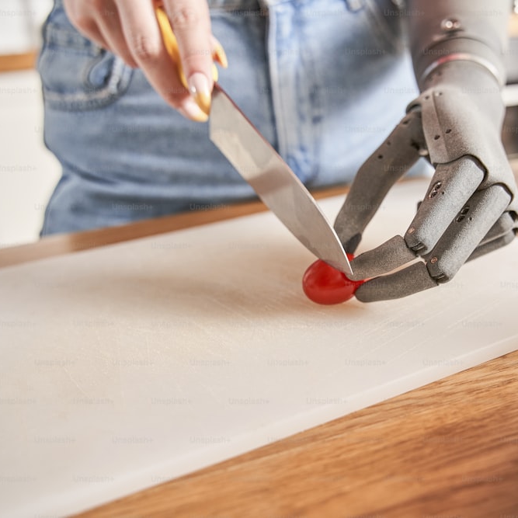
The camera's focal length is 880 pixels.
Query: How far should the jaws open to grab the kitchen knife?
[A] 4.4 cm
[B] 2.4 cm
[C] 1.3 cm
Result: [B]
